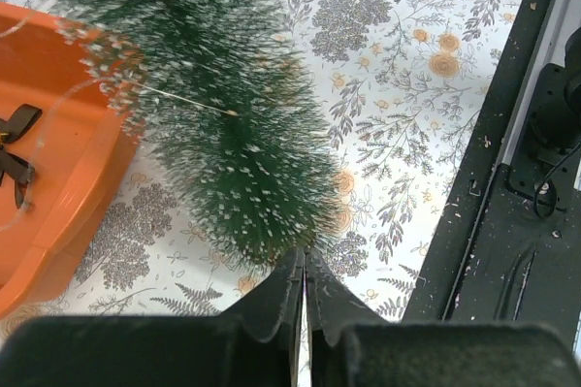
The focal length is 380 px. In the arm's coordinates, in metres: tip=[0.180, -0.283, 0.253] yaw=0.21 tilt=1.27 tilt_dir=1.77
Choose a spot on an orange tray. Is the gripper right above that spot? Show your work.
Orange tray: at (85, 155)
Going straight down, the gripper lands at: (298, 323)
Gap right in the image ~ -0.179 m
Gap up in the image ~ 0.120 m
Image right, in the arm's axes = (cos(yaw), sin(yaw)) = (cos(0.21), sin(0.21)) = (0.978, 0.208)
Image up, in the arm's axes = (-sin(yaw), cos(yaw)) = (-0.208, 0.978)
Move = gap right * image right + gap up * image up = -0.179 * (0.978, 0.208) + 0.120 * (-0.208, 0.978) = (-0.200, 0.080) m
Target = tip + move = (0.180, -0.283) + (-0.200, 0.080) = (-0.020, -0.203) m
Length of the move = sqrt((-0.200)**2 + 0.080**2) = 0.215 m
Lined up (within 0.02 m)? 0.215 >= 0.02, so no
